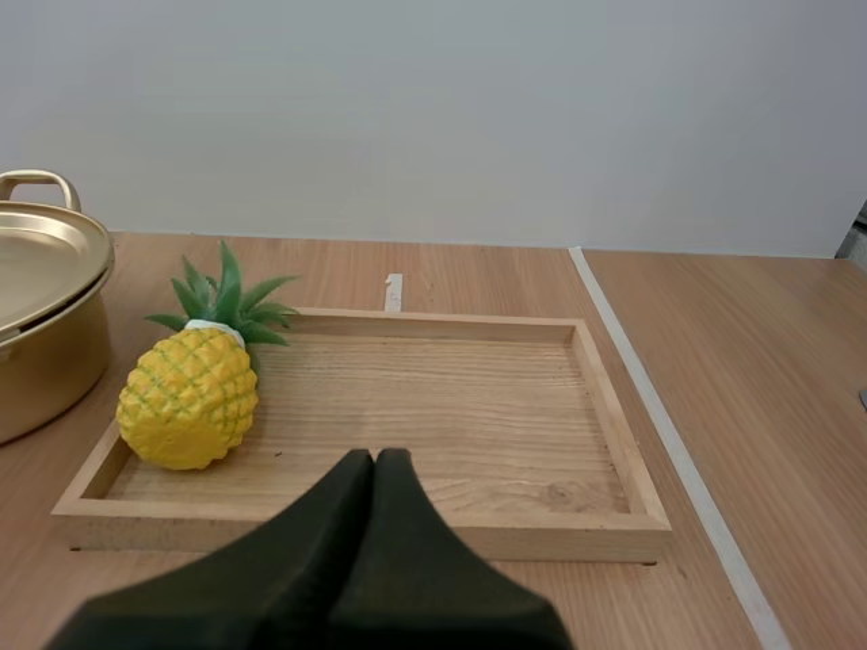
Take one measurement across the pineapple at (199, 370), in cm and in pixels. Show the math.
Actual size ≈ 10.9 cm
Edge pixels: (160, 465), (241, 272)
Size in pixels = √((241 - 160)² + (465 - 272)²) = 209 px
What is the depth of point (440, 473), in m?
0.259
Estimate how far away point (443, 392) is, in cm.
30.7
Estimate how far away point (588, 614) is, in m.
0.214
